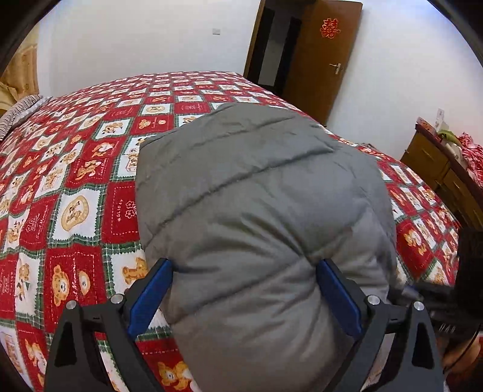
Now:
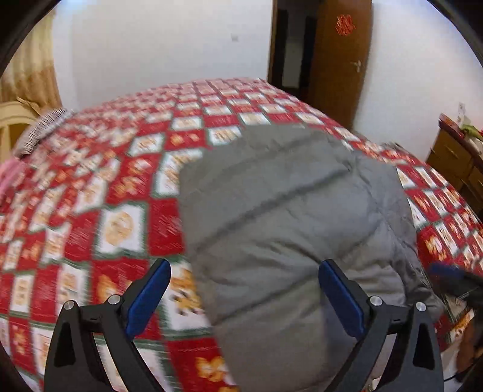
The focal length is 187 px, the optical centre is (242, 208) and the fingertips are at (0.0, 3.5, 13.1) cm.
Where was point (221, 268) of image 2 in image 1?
[182, 254]
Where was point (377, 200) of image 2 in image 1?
[362, 184]
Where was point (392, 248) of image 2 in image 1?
[378, 238]
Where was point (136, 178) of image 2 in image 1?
[98, 161]
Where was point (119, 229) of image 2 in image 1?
[75, 214]
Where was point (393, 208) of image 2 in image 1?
[376, 195]
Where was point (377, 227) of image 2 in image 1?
[363, 213]
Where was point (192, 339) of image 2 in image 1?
[150, 340]
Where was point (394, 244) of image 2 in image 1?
[380, 234]
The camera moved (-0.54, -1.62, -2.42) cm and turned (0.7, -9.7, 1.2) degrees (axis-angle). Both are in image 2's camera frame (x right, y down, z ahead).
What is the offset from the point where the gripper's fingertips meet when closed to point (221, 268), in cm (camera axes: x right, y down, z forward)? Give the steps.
Same point in image 1: (182, 254)
Lens distortion: small
Without the rotation = (182, 254) rotated by (-0.7, 9.7, -1.2) degrees = (216, 256)
Shift in y = 256 - 268 = -12 px
Pixels from centre = 256 - 208 = 48 px
Depth = (focal length · move down - pixels from centre · move ahead) / shift = (187 · (-1.62) - 48 · (-2.42)) / (-12) = (-302.94 - (-116.16)) / (-12) = -186.78 / (-12) = 15.6 cm
Right of the camera ≈ -1.8 cm
Down from the camera ≈ 5.3 cm
From the fingertips = (right, down, depth) - fingertips = (-1.8, 5.3, 15.6) - (0.0, 3.5, 13.1) = (-1.8, 1.8, 2.5) cm
Between the fingers? no
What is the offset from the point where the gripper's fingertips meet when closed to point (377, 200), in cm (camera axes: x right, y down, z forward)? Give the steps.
Same point in image 1: (362, 184)
Lens distortion: too large to triangulate
Estimated depth ≈ 16.2 cm
Right of the camera ≈ 14.5 cm
Down from the camera ≈ -0.9 cm
From the fingertips = (right, down, depth) - fingertips = (14.5, -0.9, 16.2) - (0.0, 3.5, 13.1) = (14.5, -4.4, 3.1) cm
Between the fingers? no
